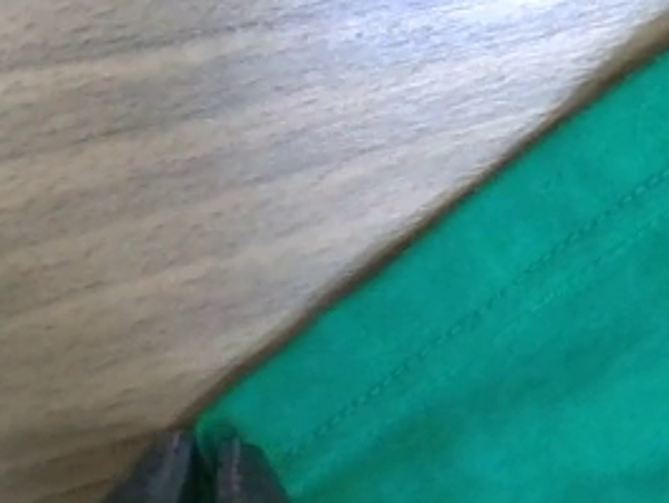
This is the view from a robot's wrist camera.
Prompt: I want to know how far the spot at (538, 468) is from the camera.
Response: 156 mm

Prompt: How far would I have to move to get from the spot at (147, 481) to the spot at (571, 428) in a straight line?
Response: 71 mm

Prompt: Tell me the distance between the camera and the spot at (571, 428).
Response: 157 mm

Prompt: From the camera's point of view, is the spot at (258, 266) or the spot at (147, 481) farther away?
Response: the spot at (258, 266)

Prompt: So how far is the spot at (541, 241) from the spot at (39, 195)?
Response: 75 mm

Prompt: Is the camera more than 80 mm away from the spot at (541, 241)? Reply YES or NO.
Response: YES

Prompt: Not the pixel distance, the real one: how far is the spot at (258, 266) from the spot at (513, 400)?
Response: 45 mm

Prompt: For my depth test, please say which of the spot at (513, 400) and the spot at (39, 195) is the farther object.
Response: the spot at (513, 400)

